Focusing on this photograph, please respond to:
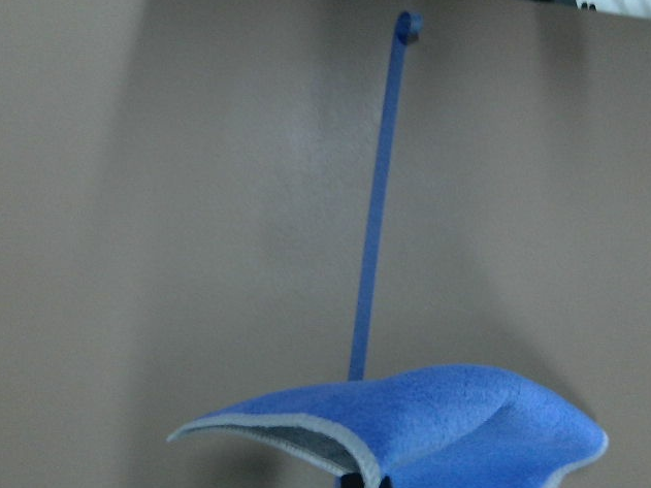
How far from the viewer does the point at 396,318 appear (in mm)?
316

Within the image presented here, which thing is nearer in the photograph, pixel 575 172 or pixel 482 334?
pixel 482 334

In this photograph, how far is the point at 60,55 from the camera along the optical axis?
0.35m

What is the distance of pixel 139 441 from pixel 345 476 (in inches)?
7.74

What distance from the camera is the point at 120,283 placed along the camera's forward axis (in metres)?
0.32

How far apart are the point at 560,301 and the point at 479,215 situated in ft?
0.26

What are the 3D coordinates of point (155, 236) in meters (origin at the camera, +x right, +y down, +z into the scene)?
(-0.115, -0.005, 0.324)

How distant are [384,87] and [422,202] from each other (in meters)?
0.09

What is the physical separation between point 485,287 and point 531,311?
0.03 meters

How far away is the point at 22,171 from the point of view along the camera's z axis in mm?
331

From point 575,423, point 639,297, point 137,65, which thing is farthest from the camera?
point 137,65

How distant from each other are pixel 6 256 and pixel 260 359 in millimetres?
185

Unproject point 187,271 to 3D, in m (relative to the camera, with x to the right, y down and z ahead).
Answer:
(-0.093, 0.019, 0.320)

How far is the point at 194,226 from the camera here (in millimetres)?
326

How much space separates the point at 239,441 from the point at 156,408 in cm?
5.7

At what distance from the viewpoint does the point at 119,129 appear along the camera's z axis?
0.34m

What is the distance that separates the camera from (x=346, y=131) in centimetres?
33.9

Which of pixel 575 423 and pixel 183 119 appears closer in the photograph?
pixel 575 423

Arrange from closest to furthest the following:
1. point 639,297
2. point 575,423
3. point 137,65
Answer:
1. point 575,423
2. point 639,297
3. point 137,65

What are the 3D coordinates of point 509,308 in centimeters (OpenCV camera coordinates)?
(12.3, 4.3, 31.8)

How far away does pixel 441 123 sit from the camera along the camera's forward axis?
34.2 cm

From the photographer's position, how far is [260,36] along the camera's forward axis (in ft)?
1.15
